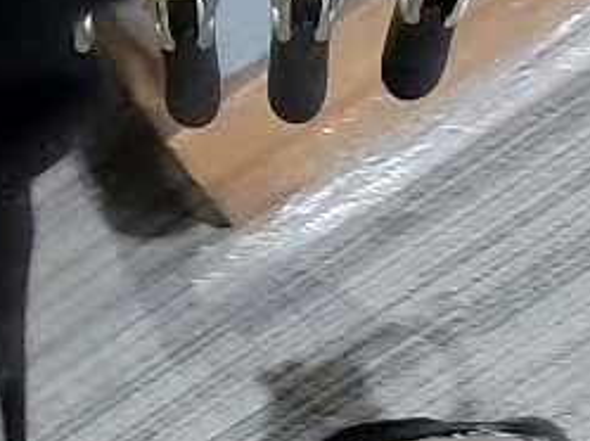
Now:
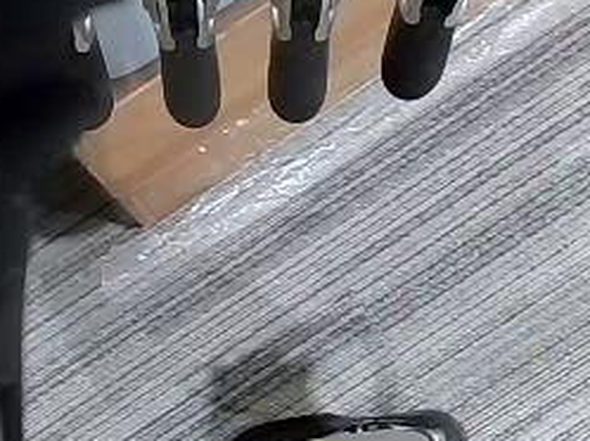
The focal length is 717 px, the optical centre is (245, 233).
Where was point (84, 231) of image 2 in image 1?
[176, 231]
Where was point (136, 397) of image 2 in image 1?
[226, 395]
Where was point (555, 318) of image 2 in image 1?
out of view
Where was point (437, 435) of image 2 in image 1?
out of view
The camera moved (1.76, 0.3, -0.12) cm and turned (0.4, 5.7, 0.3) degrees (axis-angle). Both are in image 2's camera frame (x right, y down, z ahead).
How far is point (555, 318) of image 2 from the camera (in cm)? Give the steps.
Match in image 1: out of view, so can't triangulate
Estimated depth: about 54.8 cm
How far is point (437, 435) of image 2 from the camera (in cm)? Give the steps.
Match in image 1: out of view, so can't triangulate
Estimated depth: about 51.6 cm
